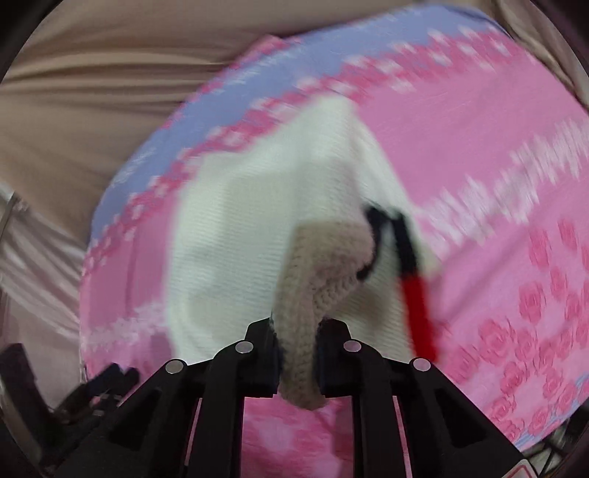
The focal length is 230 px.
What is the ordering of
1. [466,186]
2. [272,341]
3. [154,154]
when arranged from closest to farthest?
[272,341] → [466,186] → [154,154]

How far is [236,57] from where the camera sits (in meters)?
0.421

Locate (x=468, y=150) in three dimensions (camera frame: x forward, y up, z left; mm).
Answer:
(171, 99, -179)

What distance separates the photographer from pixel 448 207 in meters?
0.168

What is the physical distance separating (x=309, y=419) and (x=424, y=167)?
0.863ft

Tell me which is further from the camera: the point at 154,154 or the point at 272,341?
the point at 154,154

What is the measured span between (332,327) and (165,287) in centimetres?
29.8

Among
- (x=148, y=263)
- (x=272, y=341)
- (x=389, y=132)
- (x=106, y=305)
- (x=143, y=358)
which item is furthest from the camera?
(x=106, y=305)

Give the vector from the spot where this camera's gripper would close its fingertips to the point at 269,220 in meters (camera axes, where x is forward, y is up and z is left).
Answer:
(0.102, 0.063, 0.028)

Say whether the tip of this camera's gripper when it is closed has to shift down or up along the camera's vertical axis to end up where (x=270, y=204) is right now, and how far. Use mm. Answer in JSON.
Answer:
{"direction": "up", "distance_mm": 81}

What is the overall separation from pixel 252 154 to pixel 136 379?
0.401 metres

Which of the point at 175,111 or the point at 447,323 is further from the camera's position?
the point at 175,111

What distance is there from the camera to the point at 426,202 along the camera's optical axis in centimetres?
18.0

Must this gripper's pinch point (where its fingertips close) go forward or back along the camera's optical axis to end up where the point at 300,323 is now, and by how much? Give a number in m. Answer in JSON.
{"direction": "back", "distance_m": 0.038}

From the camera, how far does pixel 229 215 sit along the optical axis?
0.258 metres

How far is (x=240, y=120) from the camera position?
0.354m

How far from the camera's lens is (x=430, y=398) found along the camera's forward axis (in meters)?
0.049

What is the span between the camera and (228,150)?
13.17 inches

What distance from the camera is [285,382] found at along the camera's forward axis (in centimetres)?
8.3

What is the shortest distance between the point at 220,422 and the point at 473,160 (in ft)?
0.886

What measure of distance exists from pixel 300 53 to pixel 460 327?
20.25 inches

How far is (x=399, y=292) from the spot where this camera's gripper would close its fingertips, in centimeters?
8.1

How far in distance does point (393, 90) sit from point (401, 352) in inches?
12.18

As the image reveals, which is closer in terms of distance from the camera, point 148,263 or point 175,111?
point 148,263

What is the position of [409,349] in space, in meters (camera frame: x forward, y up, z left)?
(0.140, -0.076, -0.083)

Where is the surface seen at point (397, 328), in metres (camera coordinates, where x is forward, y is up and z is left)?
(0.148, -0.060, -0.074)

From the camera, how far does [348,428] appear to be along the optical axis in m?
0.146
